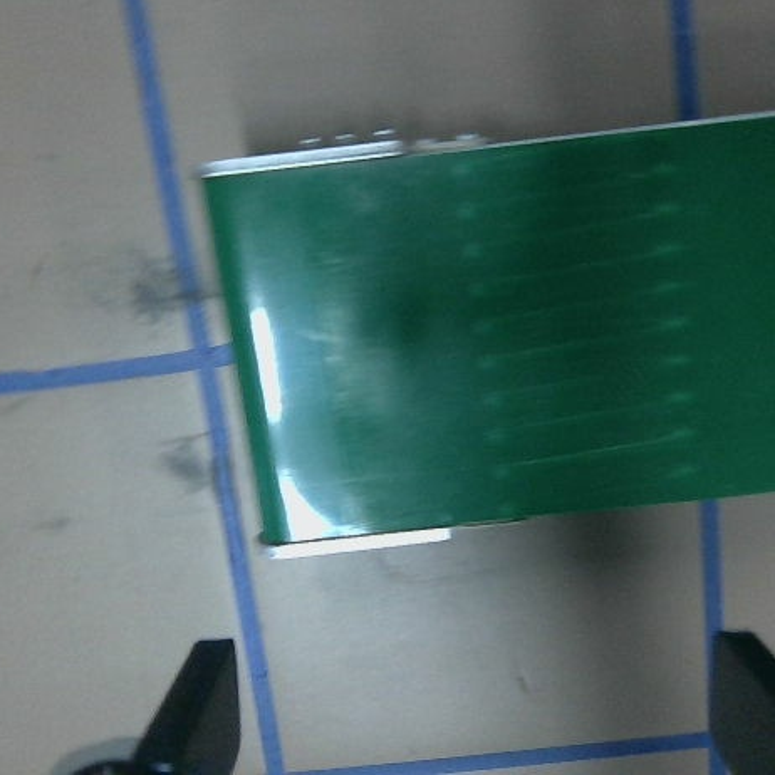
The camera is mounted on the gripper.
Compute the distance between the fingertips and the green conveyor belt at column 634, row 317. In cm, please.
18.4 cm.
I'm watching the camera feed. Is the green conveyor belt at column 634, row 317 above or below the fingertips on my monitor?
Above.
